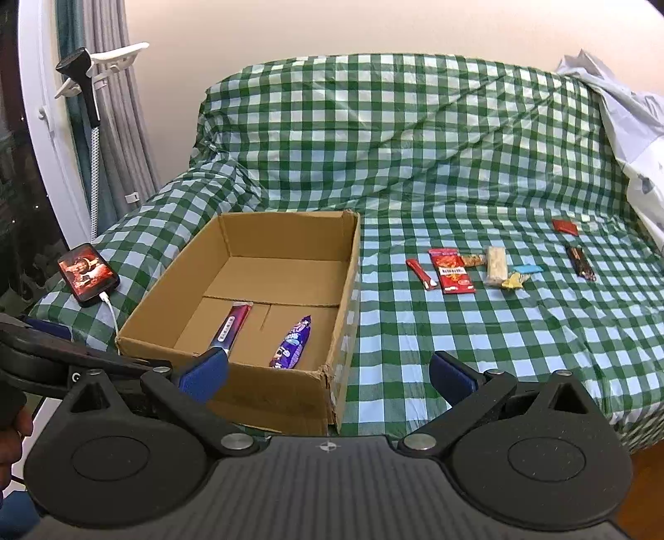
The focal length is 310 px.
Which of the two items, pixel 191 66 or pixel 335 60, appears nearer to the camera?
pixel 335 60

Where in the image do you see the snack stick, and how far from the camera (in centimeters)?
(233, 324), 46.3 centimeters

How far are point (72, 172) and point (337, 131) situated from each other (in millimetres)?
980

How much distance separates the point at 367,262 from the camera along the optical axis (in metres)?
0.643

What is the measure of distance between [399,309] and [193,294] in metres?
0.355

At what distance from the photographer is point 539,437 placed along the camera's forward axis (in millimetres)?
49

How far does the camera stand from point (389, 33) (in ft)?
2.275

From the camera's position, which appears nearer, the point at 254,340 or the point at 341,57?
the point at 254,340

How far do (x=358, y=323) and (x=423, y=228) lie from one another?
34.4 centimetres

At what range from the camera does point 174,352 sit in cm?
30.5

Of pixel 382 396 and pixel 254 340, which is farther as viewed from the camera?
pixel 254 340

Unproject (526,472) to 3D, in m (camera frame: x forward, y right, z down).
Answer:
(0.040, 0.036, 0.036)

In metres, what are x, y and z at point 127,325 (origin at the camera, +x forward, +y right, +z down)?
(0.343, -0.266, 0.063)

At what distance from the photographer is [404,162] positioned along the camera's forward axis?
747mm

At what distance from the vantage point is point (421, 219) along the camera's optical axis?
0.758m

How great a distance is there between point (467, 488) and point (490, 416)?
34mm

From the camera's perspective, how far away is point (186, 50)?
2.557ft

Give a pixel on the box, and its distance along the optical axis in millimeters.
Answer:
(286, 389), 296 millimeters

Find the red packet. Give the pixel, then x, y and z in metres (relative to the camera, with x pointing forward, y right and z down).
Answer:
[451, 270], at (0.577, 0.239, -0.014)

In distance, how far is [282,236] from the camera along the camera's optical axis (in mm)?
591
